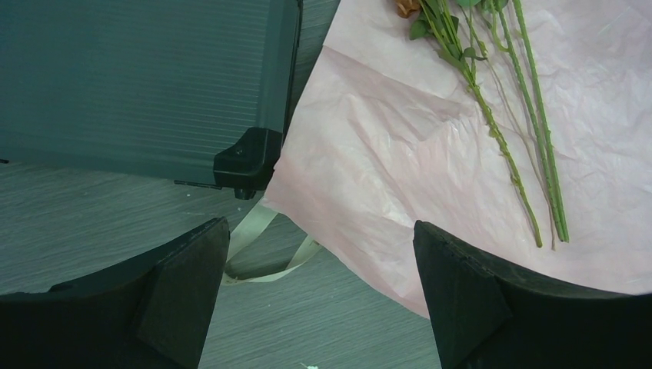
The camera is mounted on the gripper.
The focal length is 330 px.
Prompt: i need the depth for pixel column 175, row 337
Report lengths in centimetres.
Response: Approximately 9.7 cm.

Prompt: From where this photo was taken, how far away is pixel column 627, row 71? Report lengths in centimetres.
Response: Pixel column 627, row 71 sits about 40.0 cm away.

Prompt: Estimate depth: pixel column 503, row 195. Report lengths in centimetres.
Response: 37.8 cm or so.

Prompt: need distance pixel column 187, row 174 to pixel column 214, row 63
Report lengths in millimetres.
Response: I'd say 92 mm.

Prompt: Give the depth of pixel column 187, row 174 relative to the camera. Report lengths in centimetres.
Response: Depth: 26.7 cm.

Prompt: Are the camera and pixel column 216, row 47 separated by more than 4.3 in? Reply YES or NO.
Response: YES

